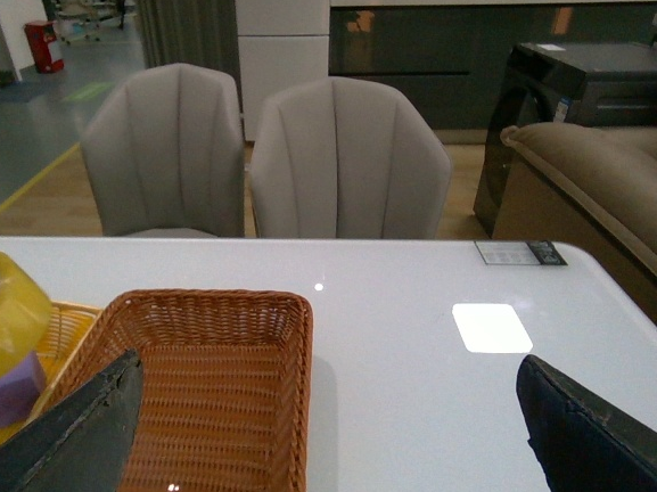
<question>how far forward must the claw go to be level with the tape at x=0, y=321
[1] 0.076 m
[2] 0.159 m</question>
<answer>[2] 0.159 m</answer>
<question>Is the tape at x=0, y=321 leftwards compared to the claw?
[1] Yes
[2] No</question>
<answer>[1] Yes</answer>
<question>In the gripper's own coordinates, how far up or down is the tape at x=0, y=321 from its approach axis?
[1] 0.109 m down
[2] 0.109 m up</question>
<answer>[1] 0.109 m down</answer>
